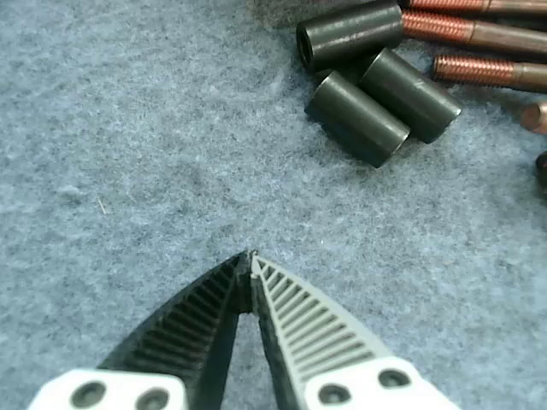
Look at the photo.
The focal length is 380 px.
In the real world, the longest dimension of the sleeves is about 34mm.
